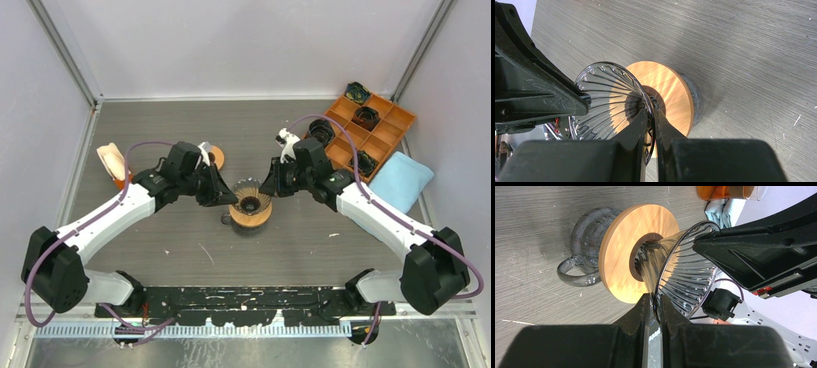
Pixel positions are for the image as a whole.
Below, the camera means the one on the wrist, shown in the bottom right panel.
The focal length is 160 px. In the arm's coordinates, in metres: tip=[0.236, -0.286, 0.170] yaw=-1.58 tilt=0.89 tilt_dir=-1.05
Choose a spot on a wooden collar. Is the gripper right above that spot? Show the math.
Wooden collar: pixel (620, 250)
Spot straight below the gripper: (622, 281)
Offset right in the image: about 0.000 m
Offset up in the image: about 0.034 m
Image right, in the arm's axes = (cos(yaw), sin(yaw)) = (cos(-1.58), sin(-1.58)) = (-0.009, -1.000)
Image up, in the arm's axes = (-sin(yaw), cos(yaw)) = (1.000, -0.009)
Move = offset right * image right + offset up * image up = 0.000 * (-0.009, -1.000) + 0.034 * (1.000, -0.009) = (0.034, 0.000) m
Target = tip + move = (0.236, -0.286) + (0.034, 0.000) = (0.270, -0.286) m
Length of the move = sqrt(0.034^2 + 0.000^2) = 0.034 m
Lined up (within 0.02 m)? 0.034 >= 0.02, so no
